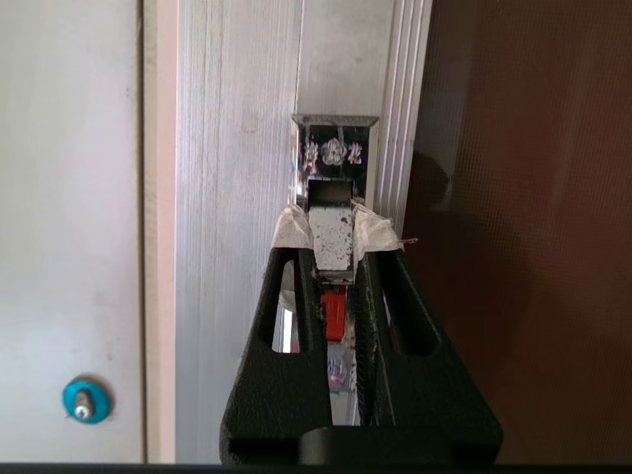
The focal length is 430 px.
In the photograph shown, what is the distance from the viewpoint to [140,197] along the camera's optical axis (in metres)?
0.350

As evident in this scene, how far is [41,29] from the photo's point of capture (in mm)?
314

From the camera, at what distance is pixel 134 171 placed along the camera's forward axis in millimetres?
342

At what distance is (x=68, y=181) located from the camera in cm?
34.8

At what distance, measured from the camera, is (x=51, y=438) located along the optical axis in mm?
426

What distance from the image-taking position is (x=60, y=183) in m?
0.349

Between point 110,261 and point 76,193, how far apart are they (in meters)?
0.065

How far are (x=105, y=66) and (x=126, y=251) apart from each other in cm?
15.2

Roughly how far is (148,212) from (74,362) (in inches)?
7.01

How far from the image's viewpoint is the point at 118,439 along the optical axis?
424 millimetres

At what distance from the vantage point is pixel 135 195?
34.9 cm

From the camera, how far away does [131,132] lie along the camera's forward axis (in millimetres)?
333

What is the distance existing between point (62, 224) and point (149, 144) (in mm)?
113

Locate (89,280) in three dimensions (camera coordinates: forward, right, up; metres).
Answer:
(0.375, -0.209, -0.040)

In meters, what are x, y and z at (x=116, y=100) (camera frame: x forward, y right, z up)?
(0.327, -0.159, 0.108)

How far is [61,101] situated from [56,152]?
42 mm

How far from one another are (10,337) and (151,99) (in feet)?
0.907

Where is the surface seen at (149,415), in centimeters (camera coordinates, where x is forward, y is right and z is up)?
(41.2, -16.8, -17.8)
